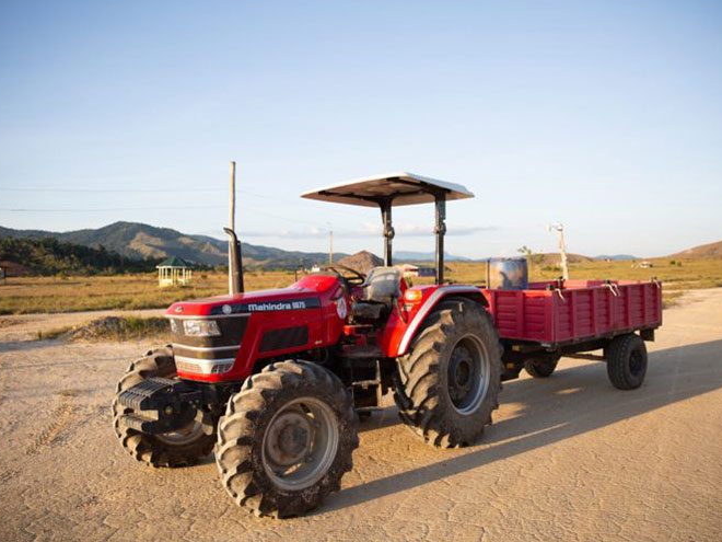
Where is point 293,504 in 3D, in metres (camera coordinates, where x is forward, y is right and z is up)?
(3.74, -0.47, -1.62)

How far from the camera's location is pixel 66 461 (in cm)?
501

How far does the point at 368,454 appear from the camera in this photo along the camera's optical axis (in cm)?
503

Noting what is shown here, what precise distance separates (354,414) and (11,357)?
9.25 metres

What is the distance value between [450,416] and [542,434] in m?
1.23

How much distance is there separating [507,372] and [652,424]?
5.50 feet

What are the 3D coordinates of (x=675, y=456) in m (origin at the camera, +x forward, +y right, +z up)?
(4.77, 2.80, -1.65)

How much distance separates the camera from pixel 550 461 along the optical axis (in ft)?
15.5

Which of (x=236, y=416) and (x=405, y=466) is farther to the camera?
(x=405, y=466)

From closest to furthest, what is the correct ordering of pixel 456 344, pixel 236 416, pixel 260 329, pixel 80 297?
pixel 236 416 < pixel 260 329 < pixel 456 344 < pixel 80 297

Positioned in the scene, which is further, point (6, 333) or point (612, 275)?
point (612, 275)

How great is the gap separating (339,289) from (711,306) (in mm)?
19345

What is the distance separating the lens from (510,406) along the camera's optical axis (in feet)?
22.2

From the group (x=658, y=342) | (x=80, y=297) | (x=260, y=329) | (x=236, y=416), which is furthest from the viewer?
(x=80, y=297)

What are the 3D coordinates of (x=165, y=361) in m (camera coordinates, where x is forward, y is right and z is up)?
(4.83, -1.74, -0.81)

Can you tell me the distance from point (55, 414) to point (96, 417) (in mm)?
598

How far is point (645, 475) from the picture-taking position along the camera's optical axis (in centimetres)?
435

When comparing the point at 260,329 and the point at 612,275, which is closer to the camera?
the point at 260,329

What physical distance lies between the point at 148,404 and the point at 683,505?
394 cm

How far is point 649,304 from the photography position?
8122 millimetres

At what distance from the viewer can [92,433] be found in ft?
19.2

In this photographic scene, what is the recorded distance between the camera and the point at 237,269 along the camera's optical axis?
500 cm

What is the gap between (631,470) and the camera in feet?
14.7
